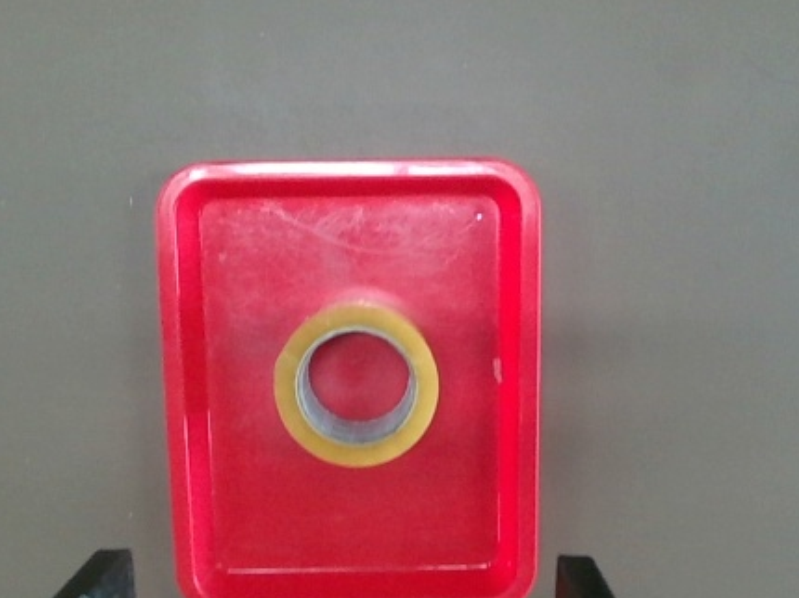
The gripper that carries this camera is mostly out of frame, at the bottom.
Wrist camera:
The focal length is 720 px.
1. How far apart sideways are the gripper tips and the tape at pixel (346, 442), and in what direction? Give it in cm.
left by 2.2
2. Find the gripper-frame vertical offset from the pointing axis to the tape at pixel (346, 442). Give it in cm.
down by 7.0
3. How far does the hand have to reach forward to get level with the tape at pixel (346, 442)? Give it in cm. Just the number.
32.8
